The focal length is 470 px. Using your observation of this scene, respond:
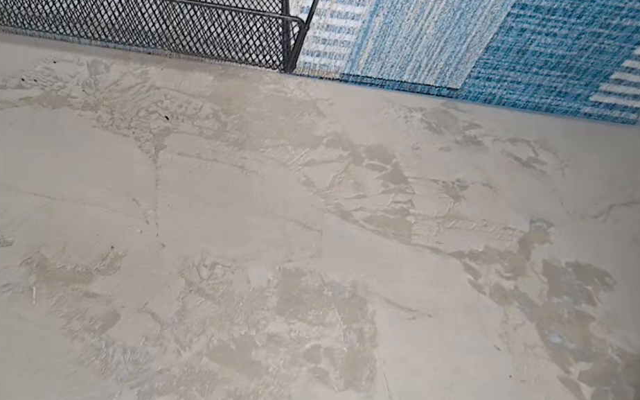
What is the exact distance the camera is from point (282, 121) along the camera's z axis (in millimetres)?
457

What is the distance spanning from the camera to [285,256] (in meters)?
0.366

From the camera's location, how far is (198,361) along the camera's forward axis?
29.3 centimetres

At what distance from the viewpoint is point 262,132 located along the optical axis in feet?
1.443

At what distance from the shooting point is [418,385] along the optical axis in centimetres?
34.2

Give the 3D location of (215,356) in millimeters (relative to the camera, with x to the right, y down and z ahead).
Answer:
(-69, 97, 299)

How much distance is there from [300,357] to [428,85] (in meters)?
0.357

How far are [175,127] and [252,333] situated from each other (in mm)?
192

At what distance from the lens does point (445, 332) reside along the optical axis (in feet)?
1.231

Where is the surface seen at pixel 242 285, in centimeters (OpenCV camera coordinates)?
(-5.8, 5.8, 33.8)

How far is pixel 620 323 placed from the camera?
0.438 meters

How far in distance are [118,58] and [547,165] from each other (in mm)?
427

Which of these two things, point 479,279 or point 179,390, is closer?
point 179,390

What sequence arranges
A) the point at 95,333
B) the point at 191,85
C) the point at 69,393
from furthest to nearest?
1. the point at 191,85
2. the point at 95,333
3. the point at 69,393

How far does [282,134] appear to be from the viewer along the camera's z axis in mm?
447

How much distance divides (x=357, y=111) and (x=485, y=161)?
125 mm

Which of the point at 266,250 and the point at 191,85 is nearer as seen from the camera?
the point at 266,250

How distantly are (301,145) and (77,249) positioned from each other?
22.3cm

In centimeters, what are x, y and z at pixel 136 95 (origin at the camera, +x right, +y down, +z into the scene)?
(-17.2, -9.4, 41.7)

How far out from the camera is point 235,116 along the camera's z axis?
17.41 inches

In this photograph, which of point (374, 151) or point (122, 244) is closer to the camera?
point (122, 244)

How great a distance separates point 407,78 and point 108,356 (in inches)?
16.82

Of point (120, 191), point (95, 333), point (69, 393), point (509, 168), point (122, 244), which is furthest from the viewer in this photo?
point (509, 168)
